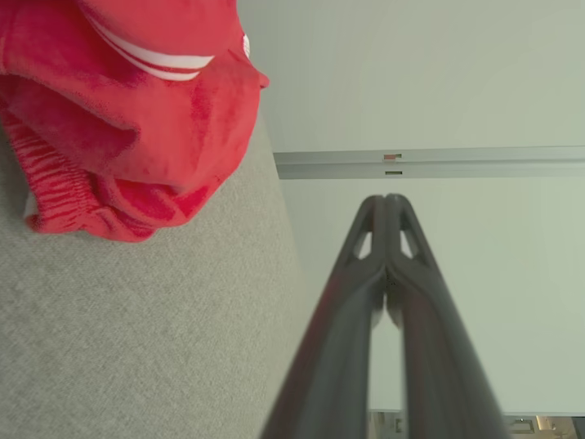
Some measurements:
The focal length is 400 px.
The distance from the camera to the garment at pixel (118,68) comes out to 145 millimeters.
The distance from the camera to pixel (382,61) is 643 millimeters.
Seen from the camera, pixel (578,250) lies at a depth of 785 millimeters.
Judging by eye, pixel (318,107) is 726 millimeters from the camera.
Judging by eye, pixel (106,52) is 142 millimeters from the camera.
distance from the garment at pixel (118,68) to pixel (416,139) is roughly 650 millimeters
The estimated depth of pixel (416,139) from the camera is 718 millimeters.
